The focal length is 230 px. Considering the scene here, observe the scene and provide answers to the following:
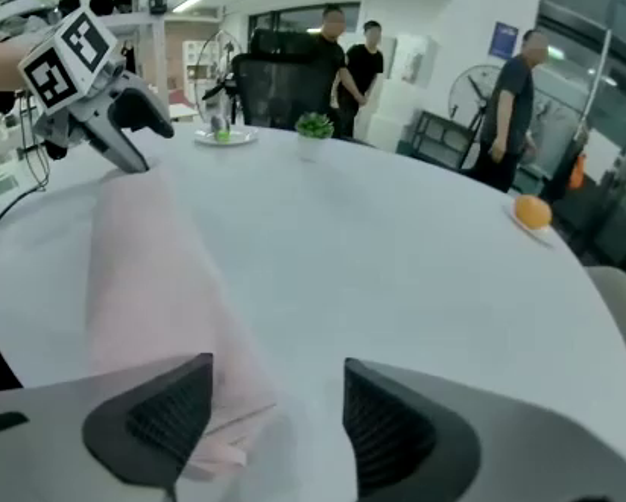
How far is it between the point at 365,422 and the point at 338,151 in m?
0.524

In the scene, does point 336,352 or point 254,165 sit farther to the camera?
point 254,165

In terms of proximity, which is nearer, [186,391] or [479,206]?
[186,391]

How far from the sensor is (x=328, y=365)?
0.507 ft

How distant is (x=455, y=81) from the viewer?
231.0 centimetres

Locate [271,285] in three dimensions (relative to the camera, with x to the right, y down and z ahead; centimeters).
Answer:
(-3.6, 3.0, 19.8)

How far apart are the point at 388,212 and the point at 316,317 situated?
0.214m

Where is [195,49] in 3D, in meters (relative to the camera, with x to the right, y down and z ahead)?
(-2.398, -4.452, 3.586)

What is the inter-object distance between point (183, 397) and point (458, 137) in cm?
347.3

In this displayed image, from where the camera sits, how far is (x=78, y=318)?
127 millimetres

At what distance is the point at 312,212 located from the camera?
0.969 feet

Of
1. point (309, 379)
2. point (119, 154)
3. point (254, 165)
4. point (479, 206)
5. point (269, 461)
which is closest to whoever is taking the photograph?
point (269, 461)

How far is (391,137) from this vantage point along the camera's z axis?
2.844 m

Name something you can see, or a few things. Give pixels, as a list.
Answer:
- towel (145, 274)

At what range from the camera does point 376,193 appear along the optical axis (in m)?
0.370

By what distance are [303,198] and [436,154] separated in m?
3.280

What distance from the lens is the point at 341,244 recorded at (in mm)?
258

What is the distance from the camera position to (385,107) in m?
2.735
